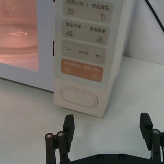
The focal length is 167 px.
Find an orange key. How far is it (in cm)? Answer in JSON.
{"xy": [82, 72], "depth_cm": 22.4}
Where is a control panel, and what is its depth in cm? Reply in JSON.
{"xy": [86, 37], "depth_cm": 20.1}
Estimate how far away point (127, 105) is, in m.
0.311
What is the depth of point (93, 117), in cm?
27.0
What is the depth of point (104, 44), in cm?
20.0
